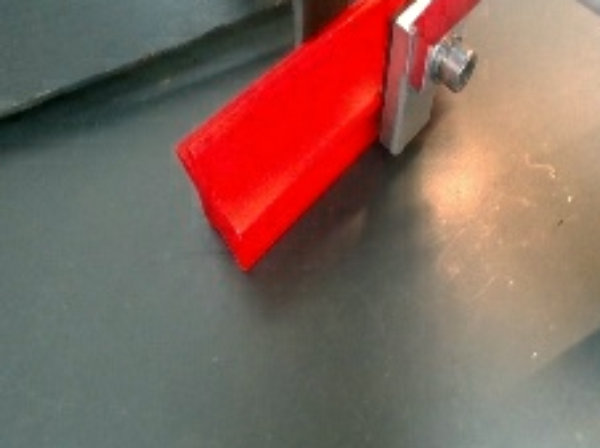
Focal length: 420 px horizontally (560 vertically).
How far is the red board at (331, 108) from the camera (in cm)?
12.6
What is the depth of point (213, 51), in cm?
18.0
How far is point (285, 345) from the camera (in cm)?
11.4
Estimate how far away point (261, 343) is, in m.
0.114
